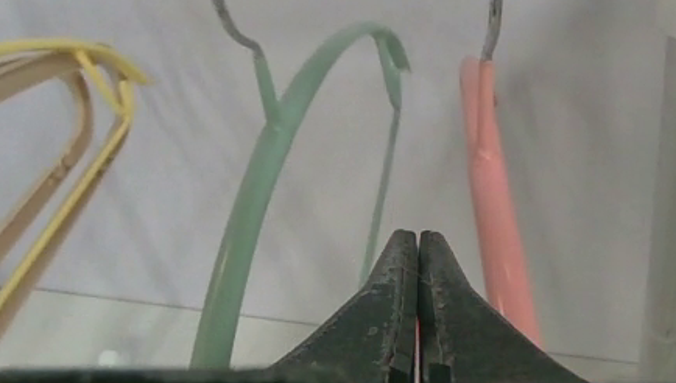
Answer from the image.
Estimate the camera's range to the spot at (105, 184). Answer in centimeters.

Around 73.5 centimeters.

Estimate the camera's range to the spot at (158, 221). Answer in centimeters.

Around 74.7 centimeters.

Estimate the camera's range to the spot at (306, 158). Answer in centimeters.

Around 60.6 centimeters.

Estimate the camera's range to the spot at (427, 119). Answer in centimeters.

Around 53.1 centimeters.

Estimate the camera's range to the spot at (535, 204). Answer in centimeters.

Around 55.1 centimeters.

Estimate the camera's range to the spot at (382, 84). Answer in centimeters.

Around 52.4 centimeters.

